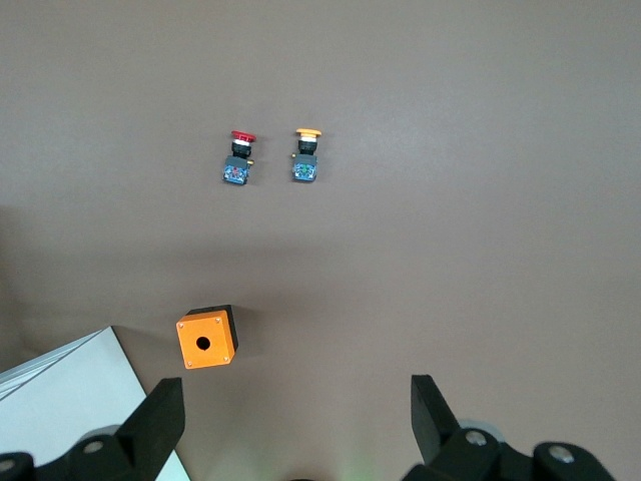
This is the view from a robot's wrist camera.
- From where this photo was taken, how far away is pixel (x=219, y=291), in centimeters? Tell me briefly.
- The camera is separated from pixel (x=219, y=291) by 64.9 centimeters.
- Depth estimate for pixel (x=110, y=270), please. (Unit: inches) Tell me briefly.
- The distance from the camera to pixel (x=110, y=270) is 25.4 inches.
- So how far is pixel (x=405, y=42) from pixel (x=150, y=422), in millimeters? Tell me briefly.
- The 3D distance between pixel (x=405, y=42) and pixel (x=150, y=422) comes to 615 millimeters.
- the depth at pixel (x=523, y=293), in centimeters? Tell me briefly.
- Looking through the camera, pixel (x=523, y=293) is about 64.7 centimeters away.
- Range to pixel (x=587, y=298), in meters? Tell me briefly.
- The range from the camera to pixel (x=587, y=298) is 0.647 meters.
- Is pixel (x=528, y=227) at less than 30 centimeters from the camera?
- No.
